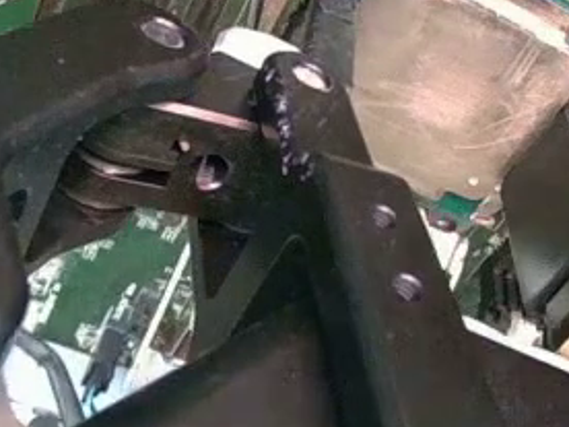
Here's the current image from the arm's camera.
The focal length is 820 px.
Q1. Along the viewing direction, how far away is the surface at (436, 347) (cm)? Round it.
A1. It's about 7 centimeters away.

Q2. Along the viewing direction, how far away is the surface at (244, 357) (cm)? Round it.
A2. It's about 7 centimeters away.

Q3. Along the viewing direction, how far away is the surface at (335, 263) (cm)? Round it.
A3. It's about 8 centimeters away.

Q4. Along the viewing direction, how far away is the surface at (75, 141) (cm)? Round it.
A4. It's about 9 centimeters away.

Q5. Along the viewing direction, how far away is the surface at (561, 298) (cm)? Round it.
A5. It's about 12 centimeters away.

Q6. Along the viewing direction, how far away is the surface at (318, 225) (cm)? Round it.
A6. It's about 9 centimeters away.

